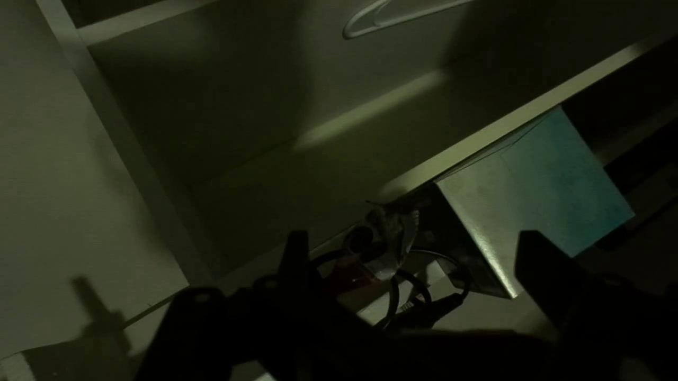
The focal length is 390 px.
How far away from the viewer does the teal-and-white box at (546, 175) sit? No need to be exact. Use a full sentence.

The camera is separated from the teal-and-white box at (546, 175) by 311 millimetres.

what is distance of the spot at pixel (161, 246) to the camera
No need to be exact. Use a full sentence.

The distance from the camera to the spot at pixel (161, 246) is 602 millimetres.

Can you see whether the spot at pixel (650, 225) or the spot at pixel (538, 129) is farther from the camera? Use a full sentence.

Comparing the spot at pixel (650, 225) with the spot at pixel (538, 129), the object at greater depth is the spot at pixel (650, 225).

